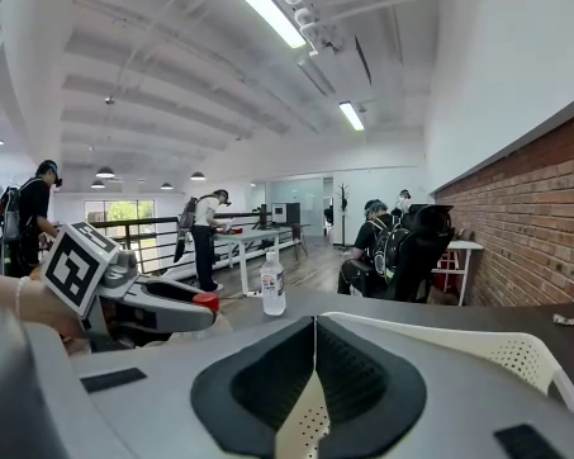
1. Depth to the surface at x=274, y=60, please.
About 2.43 m.
2. Does the surface at x=427, y=231 appear closer to the camera than the surface at x=340, y=202 in this picture? Write 1 for yes and 0 for no.
1
3. How far into the scene is the surface at x=458, y=171, counting from the camera?
About 1.47 m.
4. So how far away from us is the surface at x=370, y=93 in this picture?
About 2.80 m.
